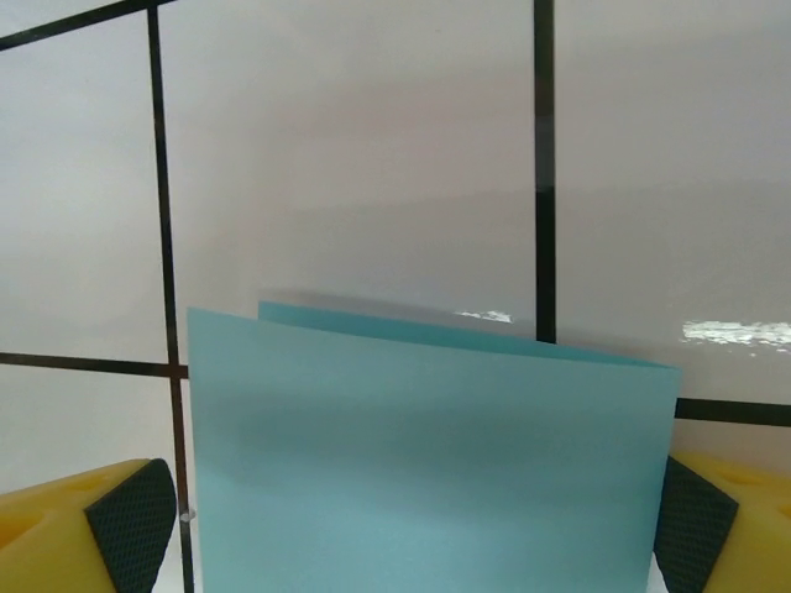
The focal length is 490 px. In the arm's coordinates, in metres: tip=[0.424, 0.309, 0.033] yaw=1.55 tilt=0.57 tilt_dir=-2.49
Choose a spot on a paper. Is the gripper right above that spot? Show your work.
Paper: pixel (420, 470)
Going straight down, the gripper lands at: (427, 459)
Offset right in the picture ≈ -0.002 m
Offset up in the picture ≈ -0.003 m
Picture right, in the arm's axes = (cos(yaw), sin(yaw)) = (cos(1.55), sin(1.55)) = (0.021, 1.000)
Picture up, in the arm's axes = (-sin(yaw), cos(yaw)) = (-1.000, 0.021)
Move = offset right × picture right + offset up × picture up = -0.002 × (0.021, 1.000) + (-0.003) × (-1.000, 0.021) = (0.003, -0.002) m
Target = tip + move = (0.424, 0.309) + (0.003, -0.002) = (0.427, 0.307) m
Distance to move = √(0.003² + (-0.002)²) = 0.004 m
Lined up (within 0.02 m)? 0.004 < 0.02, so yes
